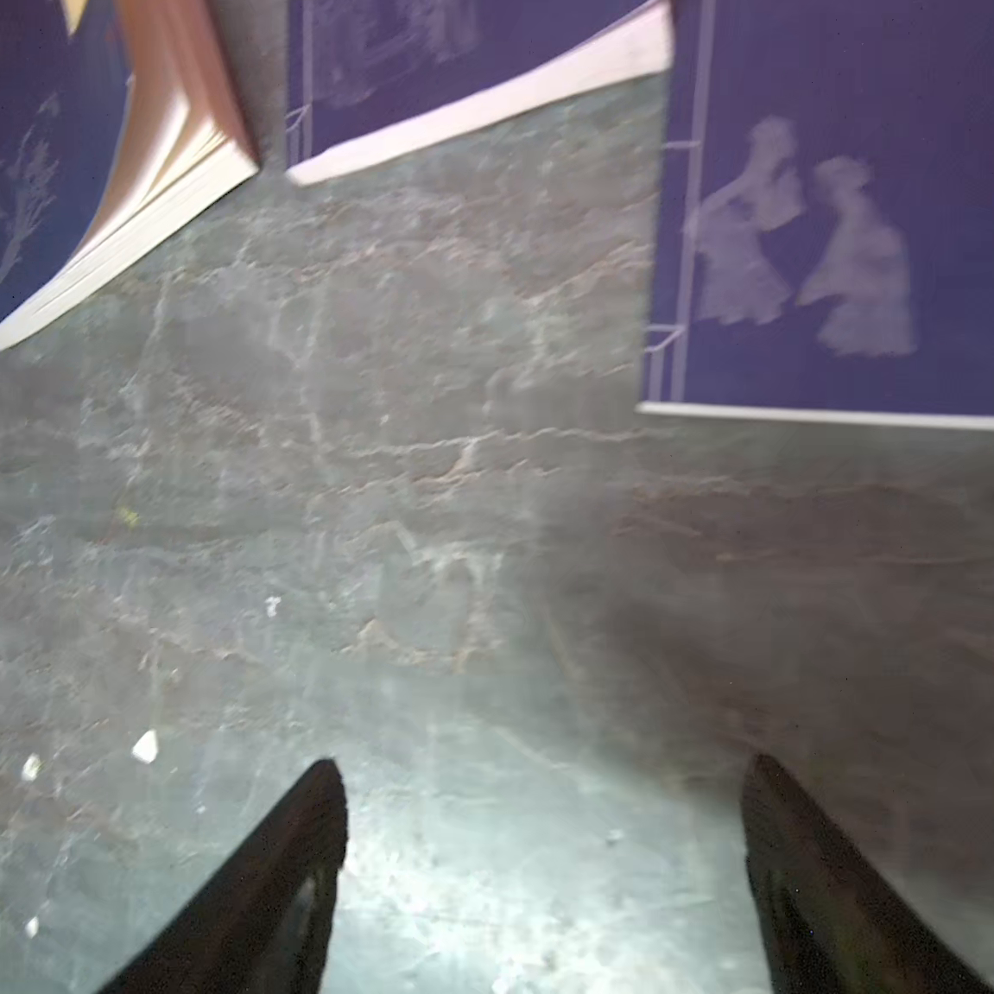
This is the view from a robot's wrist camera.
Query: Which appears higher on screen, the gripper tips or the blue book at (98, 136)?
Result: The blue book at (98, 136) is higher in the photo.
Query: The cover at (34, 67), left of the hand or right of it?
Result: It's left for the cover at (34, 67).
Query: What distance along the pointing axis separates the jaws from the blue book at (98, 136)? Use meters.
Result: Estimated 0.160 meters.
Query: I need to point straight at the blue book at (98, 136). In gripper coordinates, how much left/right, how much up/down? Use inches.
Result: It's 6.0 inches left and 3.7 inches up in the gripper's frame.
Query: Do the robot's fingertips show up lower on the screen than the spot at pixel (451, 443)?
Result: Yes.
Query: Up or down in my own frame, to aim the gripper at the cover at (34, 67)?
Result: To aim directly at the cover at (34, 67), the end effector must shift, in its own frame, up.
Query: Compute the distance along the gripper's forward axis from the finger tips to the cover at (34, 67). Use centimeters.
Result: Roughly 21.5 centimeters.
